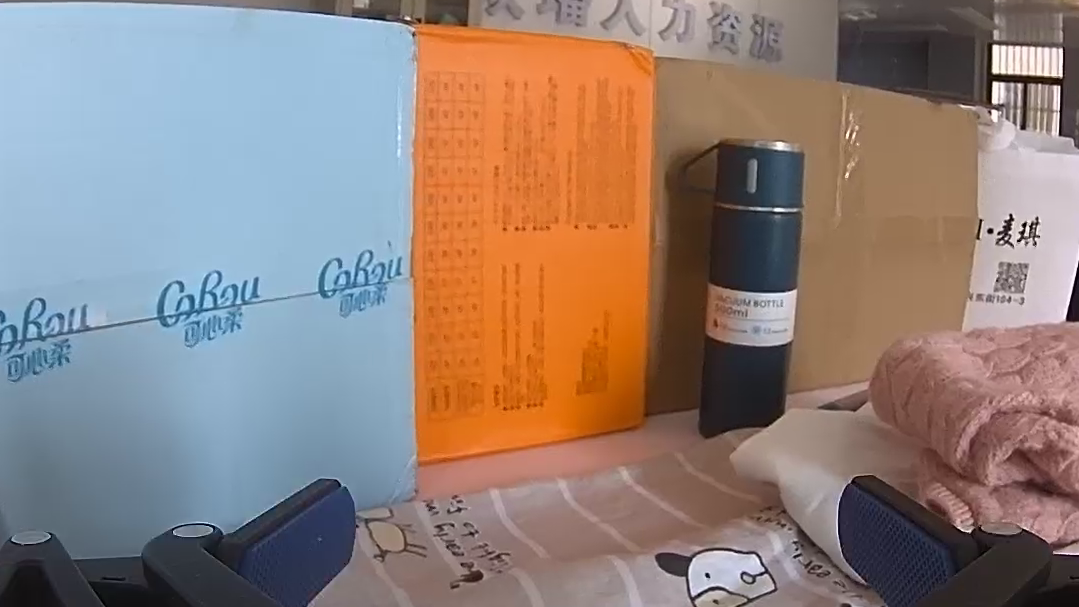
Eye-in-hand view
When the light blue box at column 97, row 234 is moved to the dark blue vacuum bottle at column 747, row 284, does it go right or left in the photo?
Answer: Right
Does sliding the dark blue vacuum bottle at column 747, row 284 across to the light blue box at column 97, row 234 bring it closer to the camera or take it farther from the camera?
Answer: Closer
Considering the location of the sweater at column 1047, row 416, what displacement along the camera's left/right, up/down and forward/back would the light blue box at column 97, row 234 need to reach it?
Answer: Right by 43.0 cm, down by 8.4 cm and forward by 4.3 cm
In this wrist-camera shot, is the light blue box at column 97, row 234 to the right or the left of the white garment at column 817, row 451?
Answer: Left
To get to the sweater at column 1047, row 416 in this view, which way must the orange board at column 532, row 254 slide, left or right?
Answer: Right
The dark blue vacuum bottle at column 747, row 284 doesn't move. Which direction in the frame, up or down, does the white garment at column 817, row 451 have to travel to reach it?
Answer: Up
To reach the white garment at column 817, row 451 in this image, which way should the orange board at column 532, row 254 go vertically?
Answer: Down
